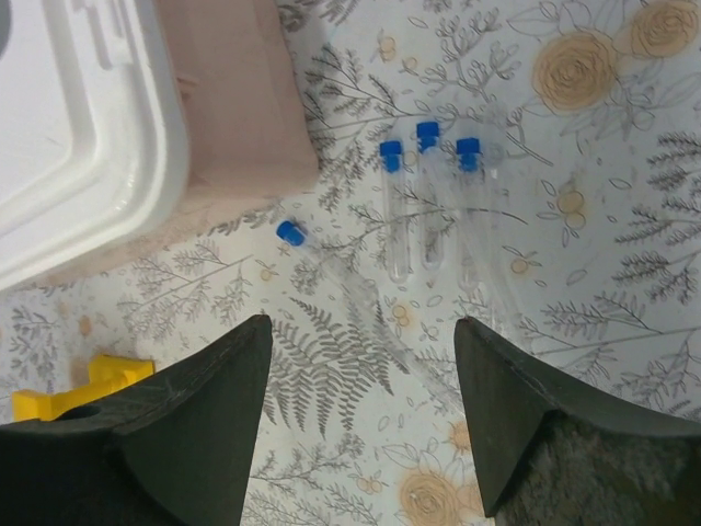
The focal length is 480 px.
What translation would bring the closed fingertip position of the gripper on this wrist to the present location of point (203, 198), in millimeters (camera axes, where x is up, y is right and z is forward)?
(50, -73, 75)

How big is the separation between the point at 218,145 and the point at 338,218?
10.9cm

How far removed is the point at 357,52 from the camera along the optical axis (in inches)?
11.57

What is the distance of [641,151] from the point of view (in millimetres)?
224

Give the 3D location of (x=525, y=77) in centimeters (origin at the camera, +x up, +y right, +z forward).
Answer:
(9.8, 9.2, 24.7)

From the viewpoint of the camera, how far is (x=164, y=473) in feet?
0.236

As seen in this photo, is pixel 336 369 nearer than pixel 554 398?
No

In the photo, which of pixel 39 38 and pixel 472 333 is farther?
pixel 39 38

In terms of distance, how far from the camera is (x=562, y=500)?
0.221ft

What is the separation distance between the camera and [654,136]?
8.71 inches

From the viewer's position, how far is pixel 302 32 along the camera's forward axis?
0.312 m

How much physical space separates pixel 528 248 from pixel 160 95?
0.192m

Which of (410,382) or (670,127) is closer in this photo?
(670,127)

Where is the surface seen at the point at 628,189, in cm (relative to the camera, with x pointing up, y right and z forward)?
(3.6, 13.7, 22.9)

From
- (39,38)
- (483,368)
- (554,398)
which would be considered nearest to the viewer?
(554,398)

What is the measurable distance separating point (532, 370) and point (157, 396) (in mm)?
73

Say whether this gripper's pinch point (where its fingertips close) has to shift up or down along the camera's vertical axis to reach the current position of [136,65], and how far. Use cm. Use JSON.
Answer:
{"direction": "up", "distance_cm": 9.1}

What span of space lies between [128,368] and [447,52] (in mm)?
363

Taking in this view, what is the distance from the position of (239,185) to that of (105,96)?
75 millimetres

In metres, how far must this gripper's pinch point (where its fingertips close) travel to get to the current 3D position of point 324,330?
0.179

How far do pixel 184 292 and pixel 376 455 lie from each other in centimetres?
19.9

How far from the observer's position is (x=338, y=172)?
308 mm

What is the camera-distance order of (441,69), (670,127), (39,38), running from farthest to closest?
(441,69)
(670,127)
(39,38)

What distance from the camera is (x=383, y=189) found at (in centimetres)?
28.7

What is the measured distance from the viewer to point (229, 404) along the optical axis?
104mm

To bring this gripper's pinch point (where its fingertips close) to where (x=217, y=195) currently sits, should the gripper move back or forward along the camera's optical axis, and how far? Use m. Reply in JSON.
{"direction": "forward", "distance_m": 0.080}

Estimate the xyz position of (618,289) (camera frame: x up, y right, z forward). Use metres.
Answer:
(-0.014, 0.136, 0.234)
